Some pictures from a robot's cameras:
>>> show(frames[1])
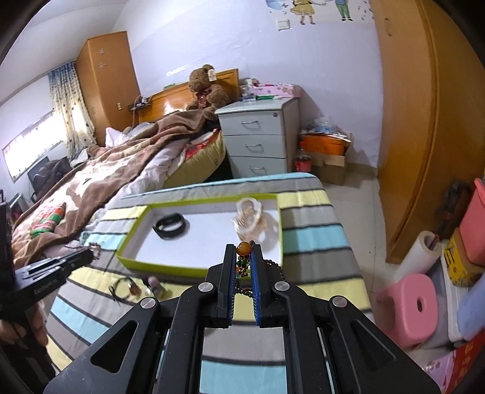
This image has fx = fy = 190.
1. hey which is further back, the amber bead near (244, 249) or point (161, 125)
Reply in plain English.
Point (161, 125) is deeper.
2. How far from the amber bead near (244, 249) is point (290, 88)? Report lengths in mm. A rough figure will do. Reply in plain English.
About 1198 millimetres.
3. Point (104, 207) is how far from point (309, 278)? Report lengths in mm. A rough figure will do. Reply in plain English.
Approximately 740 millimetres.
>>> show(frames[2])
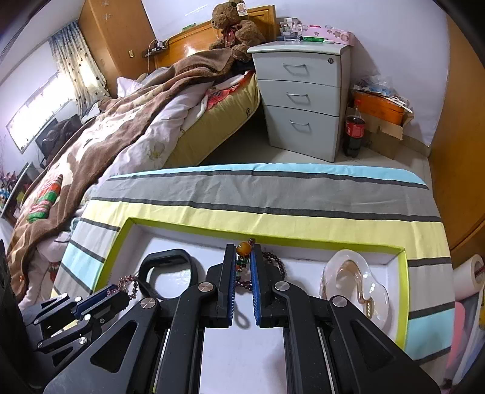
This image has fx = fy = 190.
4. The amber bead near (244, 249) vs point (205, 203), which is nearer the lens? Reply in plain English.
The amber bead near (244, 249) is nearer the lens.
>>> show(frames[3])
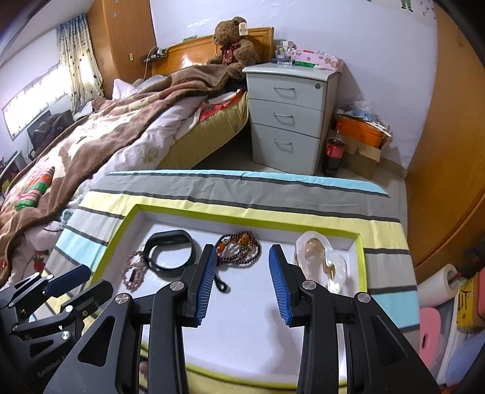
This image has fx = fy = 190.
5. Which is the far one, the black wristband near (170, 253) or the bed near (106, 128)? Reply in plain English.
The more distant is the bed.
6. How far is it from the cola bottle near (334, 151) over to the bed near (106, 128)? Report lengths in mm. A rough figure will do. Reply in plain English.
It comes to 1228 millimetres.
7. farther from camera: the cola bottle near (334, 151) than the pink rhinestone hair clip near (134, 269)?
yes
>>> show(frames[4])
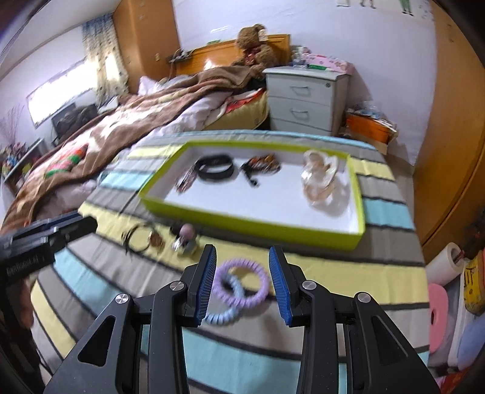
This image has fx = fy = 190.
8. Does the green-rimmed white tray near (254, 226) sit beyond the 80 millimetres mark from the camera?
yes
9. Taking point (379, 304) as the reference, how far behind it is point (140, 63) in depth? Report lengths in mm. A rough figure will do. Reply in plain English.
Point (140, 63) sits 1269 millimetres further back.
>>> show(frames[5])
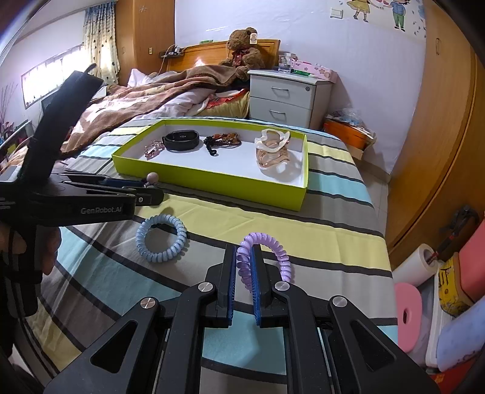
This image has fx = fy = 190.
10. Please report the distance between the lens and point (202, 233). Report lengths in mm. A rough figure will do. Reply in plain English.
The depth is 177 millimetres.
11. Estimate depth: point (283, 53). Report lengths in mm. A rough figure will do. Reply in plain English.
1047 millimetres from the camera.
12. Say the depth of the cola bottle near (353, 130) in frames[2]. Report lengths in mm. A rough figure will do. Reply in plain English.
724 millimetres from the camera.
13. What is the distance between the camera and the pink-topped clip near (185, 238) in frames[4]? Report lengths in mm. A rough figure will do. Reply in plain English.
The camera is 185 millimetres from the pink-topped clip near (185, 238) in frames[4].
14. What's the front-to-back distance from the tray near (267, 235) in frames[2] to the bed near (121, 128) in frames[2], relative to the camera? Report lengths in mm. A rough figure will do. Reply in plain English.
553 millimetres, approximately.
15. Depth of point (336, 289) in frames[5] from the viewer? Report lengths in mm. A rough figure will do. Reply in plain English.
Estimated at 134 millimetres.
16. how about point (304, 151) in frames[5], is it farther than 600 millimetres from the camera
no
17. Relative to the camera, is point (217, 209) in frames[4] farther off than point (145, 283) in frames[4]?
yes
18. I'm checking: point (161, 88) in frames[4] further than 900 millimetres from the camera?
yes
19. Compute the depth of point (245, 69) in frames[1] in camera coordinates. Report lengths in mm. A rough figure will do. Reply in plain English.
Approximately 1182 millimetres.
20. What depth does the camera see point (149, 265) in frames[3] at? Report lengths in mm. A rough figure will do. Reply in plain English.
That's 179 millimetres.
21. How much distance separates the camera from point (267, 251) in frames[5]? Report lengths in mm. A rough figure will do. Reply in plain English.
Point (267, 251) in frames[5] sits about 164 millimetres away.
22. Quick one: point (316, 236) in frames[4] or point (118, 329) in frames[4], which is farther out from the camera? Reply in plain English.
Farther: point (316, 236) in frames[4]
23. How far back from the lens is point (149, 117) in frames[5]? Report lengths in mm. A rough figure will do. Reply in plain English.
Depth: 612 millimetres.
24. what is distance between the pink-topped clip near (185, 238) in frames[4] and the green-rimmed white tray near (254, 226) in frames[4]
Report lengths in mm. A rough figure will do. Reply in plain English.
That's roughly 73 millimetres.
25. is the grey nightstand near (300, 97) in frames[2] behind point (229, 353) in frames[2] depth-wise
yes
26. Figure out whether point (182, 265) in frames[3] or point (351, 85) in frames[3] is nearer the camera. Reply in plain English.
It looks like point (182, 265) in frames[3] is nearer.
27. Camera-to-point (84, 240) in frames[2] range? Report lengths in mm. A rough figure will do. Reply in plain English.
Around 233 millimetres.
